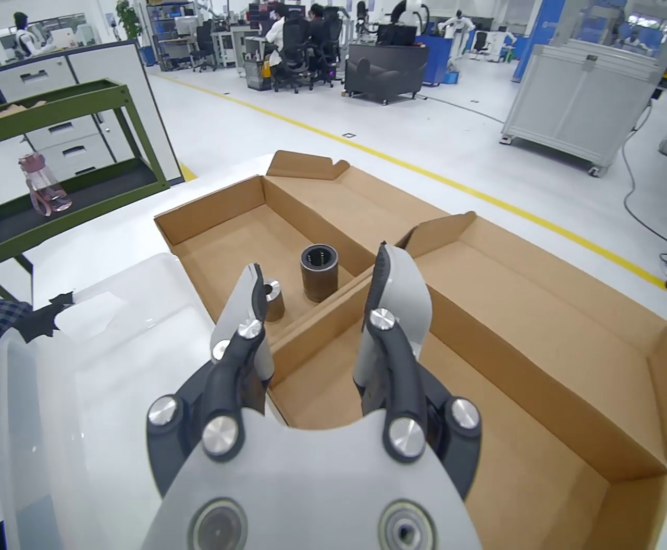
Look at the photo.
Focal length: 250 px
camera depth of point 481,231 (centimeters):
43.5
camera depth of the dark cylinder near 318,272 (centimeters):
32.1
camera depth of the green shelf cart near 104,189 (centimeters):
98.0
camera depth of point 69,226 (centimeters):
78.5
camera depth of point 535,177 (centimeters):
194.3
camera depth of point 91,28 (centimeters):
419.0
